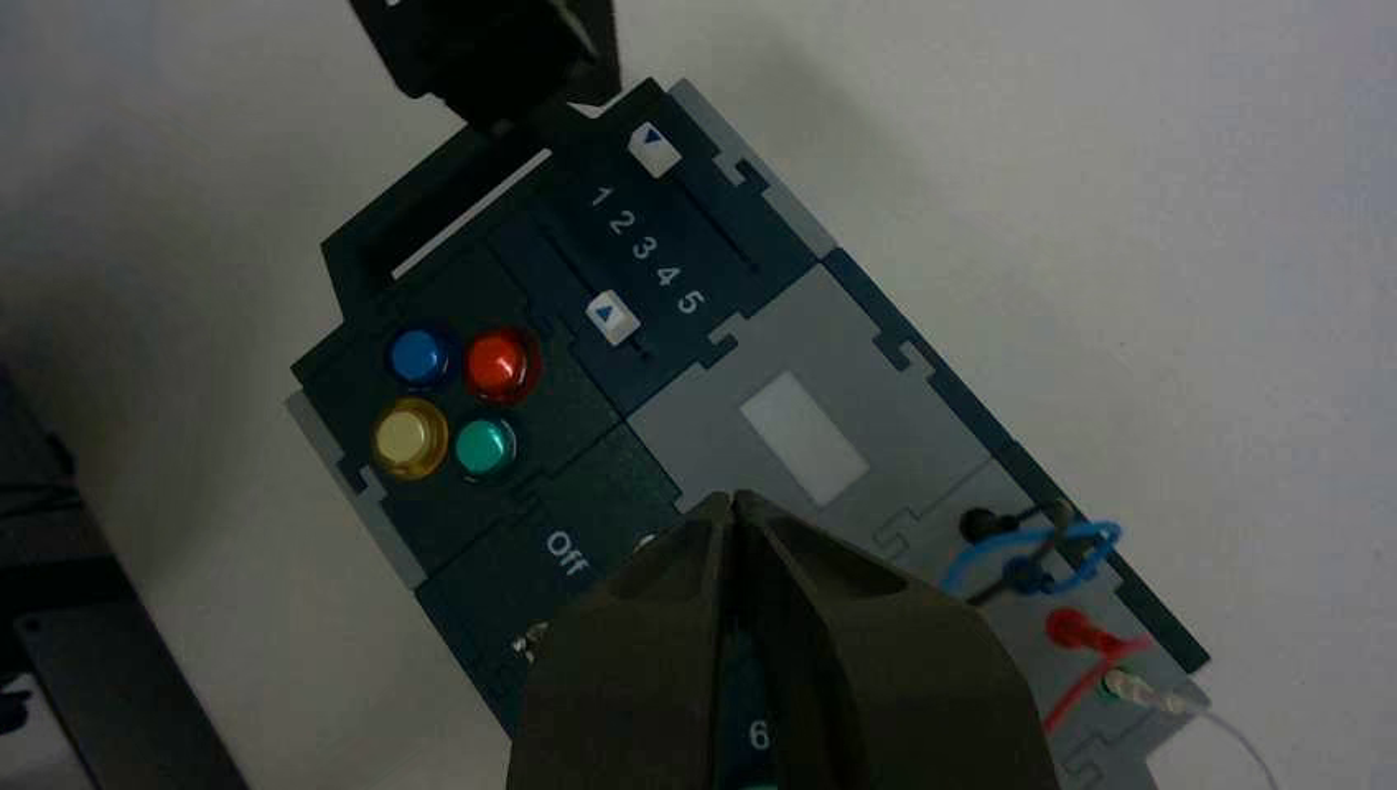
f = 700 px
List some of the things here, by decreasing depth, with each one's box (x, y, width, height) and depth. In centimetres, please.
1. blue push button: [389, 329, 62, 58]; 28.2 cm
2. yellow push button: [374, 398, 74, 83]; 27.8 cm
3. red push button: [466, 329, 74, 74]; 27.6 cm
4. green push button: [455, 418, 62, 59]; 27.2 cm
5. red probe plug: [1043, 607, 109, 127]; 24.3 cm

